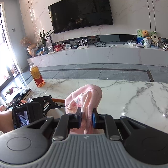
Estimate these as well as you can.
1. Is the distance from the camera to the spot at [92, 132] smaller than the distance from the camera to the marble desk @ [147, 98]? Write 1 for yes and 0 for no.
1
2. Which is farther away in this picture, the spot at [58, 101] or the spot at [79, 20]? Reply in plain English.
From the camera's viewpoint, the farther of the spot at [58, 101] and the spot at [79, 20] is the spot at [79, 20].
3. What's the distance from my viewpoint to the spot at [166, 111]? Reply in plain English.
The distance from the camera to the spot at [166, 111] is 29.4 cm.
